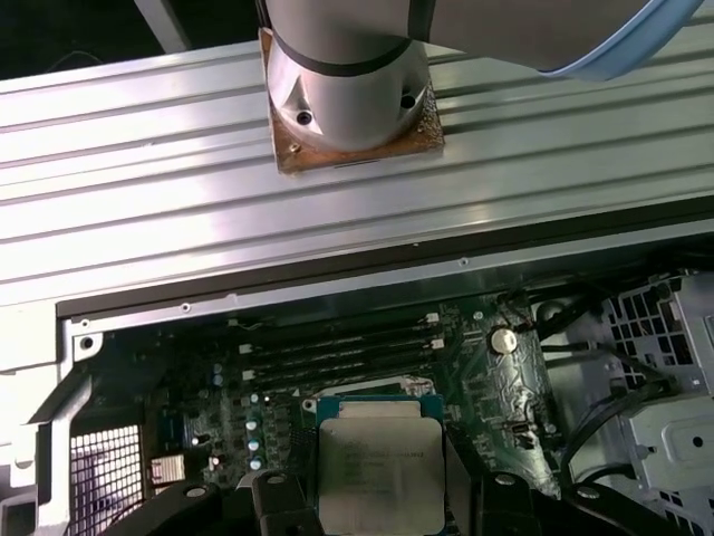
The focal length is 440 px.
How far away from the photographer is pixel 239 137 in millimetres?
426

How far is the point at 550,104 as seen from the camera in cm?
42.6

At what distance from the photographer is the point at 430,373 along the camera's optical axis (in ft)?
1.15

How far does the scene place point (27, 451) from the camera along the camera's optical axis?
0.707ft

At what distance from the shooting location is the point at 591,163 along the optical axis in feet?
1.34

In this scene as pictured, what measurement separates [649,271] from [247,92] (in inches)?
15.21

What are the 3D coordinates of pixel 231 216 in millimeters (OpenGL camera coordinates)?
(-113, 52, -407)

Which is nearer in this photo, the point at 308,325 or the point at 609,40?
the point at 609,40

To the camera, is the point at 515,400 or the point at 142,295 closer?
the point at 142,295

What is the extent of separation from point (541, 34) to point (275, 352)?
27.5 centimetres

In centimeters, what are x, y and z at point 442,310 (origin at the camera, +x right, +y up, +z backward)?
(7.1, -3.1, -36.1)

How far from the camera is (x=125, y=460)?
0.29 meters

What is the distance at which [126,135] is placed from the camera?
43.0 centimetres

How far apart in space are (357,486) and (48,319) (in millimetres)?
173

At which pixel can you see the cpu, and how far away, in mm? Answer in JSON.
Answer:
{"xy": [379, 474], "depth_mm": 146}

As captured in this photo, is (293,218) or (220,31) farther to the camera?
(220,31)

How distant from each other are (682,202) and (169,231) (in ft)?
1.26

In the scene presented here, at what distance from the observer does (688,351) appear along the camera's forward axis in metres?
0.28
